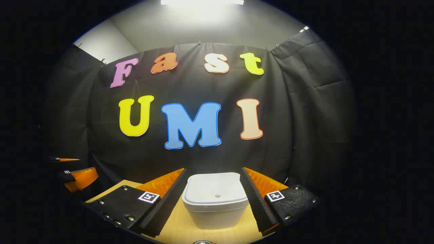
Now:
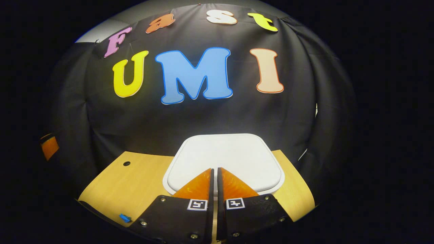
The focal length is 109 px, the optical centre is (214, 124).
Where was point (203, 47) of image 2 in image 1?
[199, 101]
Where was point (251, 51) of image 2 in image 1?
[238, 102]
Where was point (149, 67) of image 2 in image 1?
[154, 114]
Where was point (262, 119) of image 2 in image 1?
[245, 159]
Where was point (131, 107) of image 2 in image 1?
[136, 145]
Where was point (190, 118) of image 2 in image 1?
[187, 160]
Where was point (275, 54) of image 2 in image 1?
[257, 102]
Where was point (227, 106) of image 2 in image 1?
[217, 150]
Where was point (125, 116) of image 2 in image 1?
[130, 151]
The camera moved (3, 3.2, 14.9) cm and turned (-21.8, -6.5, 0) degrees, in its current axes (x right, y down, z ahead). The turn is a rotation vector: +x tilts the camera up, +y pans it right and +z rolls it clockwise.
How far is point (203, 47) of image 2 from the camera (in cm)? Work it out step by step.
Same point in image 1: (199, 101)
Lens distortion: too large to triangulate
Estimated depth ~ 38.0 cm
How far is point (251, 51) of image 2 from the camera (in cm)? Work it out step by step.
Same point in image 1: (238, 102)
Lens distortion: too large to triangulate
Estimated depth ~ 38.9 cm
